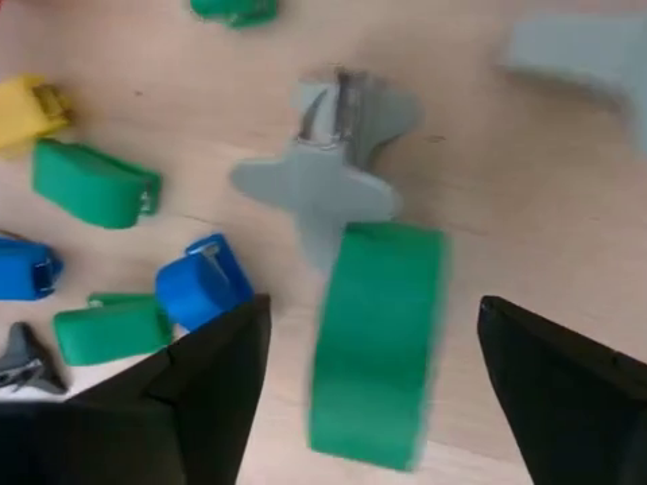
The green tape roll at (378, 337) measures 2.4 cm across.
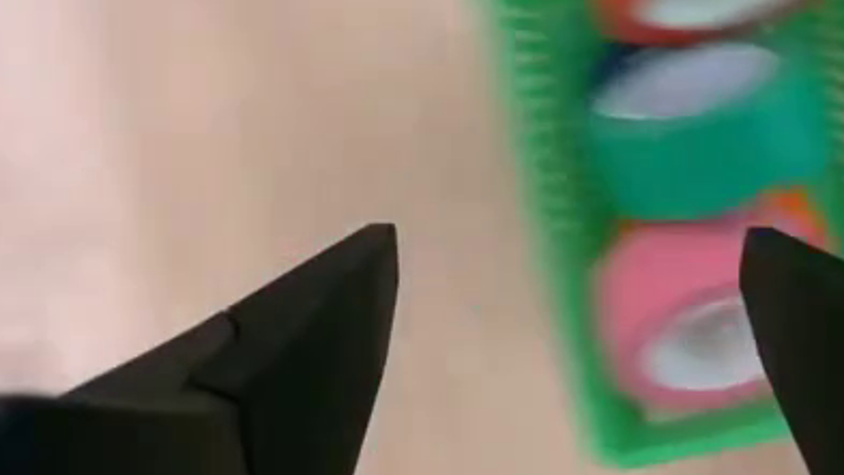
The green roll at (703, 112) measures 5.9 cm across.
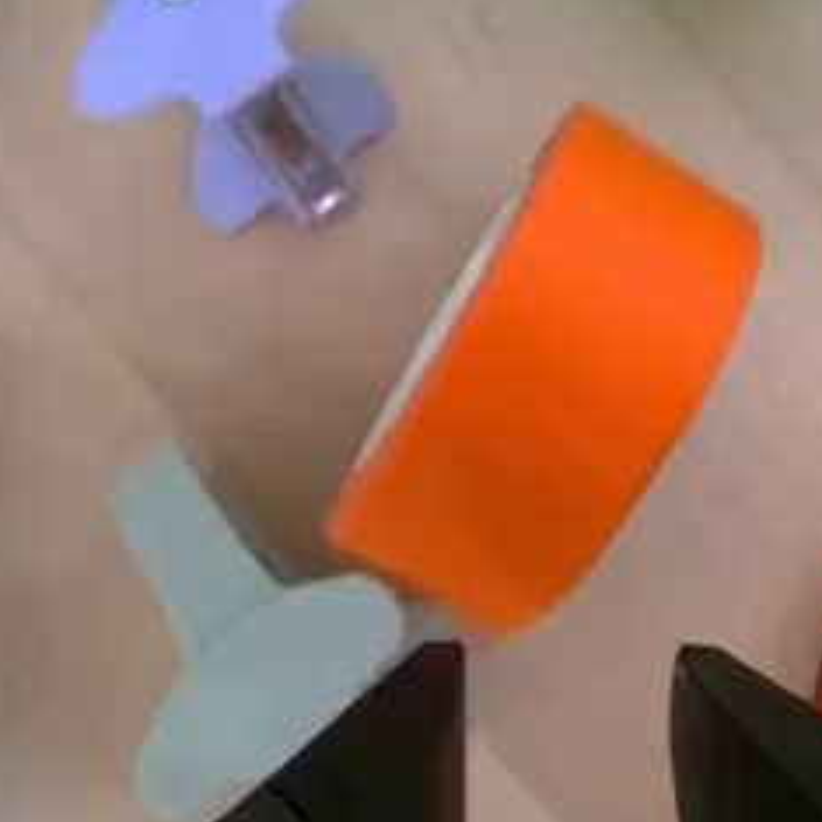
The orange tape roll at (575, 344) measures 2.7 cm across.
